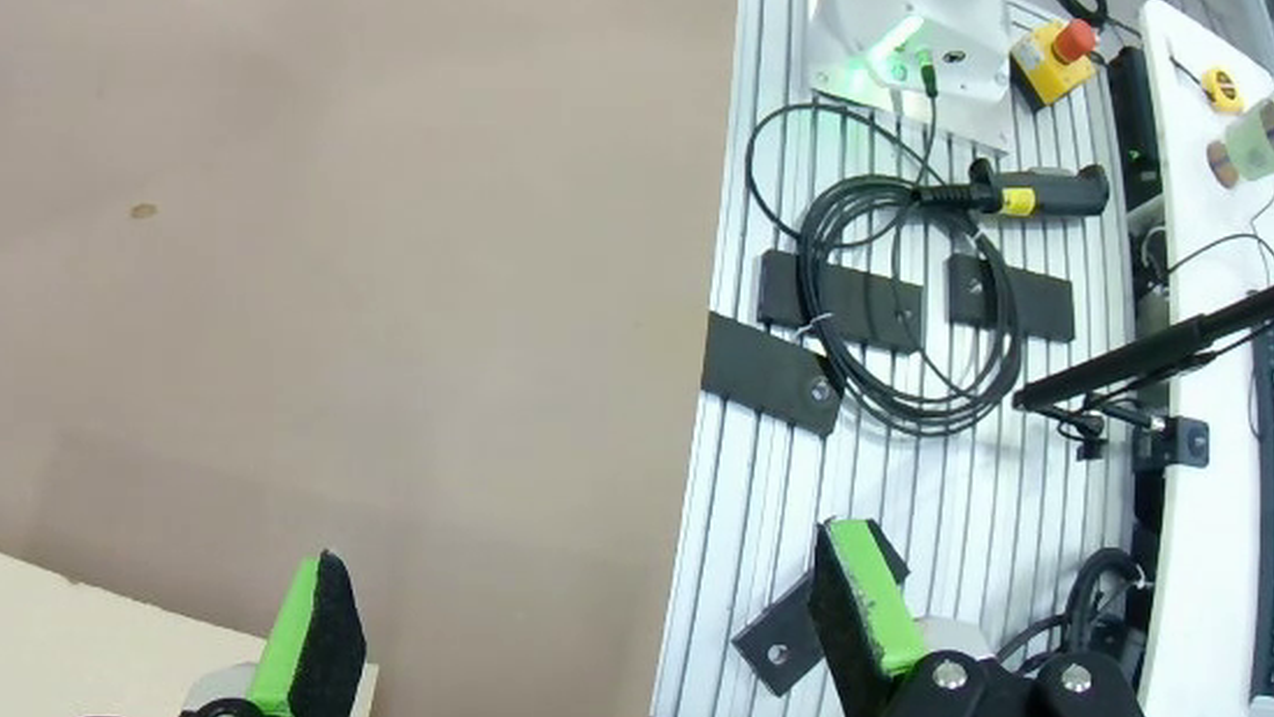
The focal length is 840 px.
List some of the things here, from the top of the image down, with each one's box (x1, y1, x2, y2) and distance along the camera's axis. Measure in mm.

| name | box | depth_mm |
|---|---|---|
| yellow tape measure | [1200, 67, 1244, 114] | 742 |
| black metal block | [757, 251, 924, 353] | 678 |
| black metal block | [947, 253, 1074, 341] | 703 |
| black metal block | [701, 313, 840, 436] | 650 |
| black metal block | [731, 520, 910, 696] | 589 |

